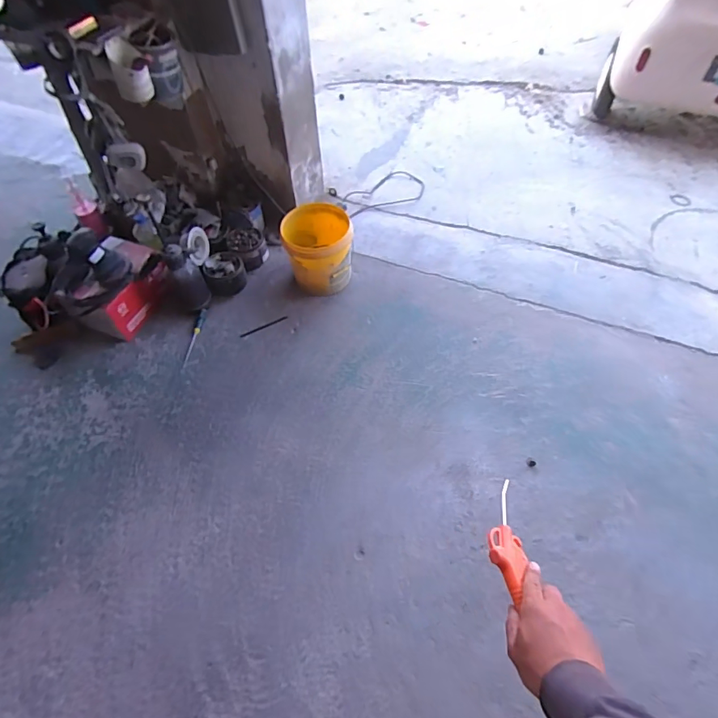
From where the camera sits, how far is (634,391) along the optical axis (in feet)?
4.827

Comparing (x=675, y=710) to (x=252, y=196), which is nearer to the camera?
(x=675, y=710)

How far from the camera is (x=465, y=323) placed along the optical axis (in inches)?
64.22

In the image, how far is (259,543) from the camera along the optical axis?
1242 millimetres

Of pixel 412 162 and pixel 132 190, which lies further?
pixel 412 162

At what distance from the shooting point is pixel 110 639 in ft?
3.678

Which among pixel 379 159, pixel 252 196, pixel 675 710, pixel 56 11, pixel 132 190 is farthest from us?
pixel 379 159

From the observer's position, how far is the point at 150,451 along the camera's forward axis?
1406 mm

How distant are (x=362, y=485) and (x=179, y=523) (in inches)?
20.96

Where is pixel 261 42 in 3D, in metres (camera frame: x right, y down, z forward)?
(-0.309, -1.001, 1.352)

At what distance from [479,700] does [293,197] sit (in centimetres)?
173.9

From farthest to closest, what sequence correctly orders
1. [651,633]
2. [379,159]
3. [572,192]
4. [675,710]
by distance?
1. [379,159]
2. [572,192]
3. [651,633]
4. [675,710]

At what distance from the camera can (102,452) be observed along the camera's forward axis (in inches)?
55.46

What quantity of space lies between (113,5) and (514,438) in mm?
1811

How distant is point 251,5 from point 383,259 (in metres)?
0.948

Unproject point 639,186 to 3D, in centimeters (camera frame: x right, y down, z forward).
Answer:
(139.9, -86.5, 219.2)

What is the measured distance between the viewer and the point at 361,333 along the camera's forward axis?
1.621m

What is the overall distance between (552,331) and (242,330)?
1.131 m

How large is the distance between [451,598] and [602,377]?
864 millimetres

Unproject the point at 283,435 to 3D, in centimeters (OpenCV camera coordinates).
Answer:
(-24.0, 23.7, 140.4)

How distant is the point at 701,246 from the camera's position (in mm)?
1899

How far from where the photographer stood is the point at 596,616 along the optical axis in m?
1.117

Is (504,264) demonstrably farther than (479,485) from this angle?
Yes
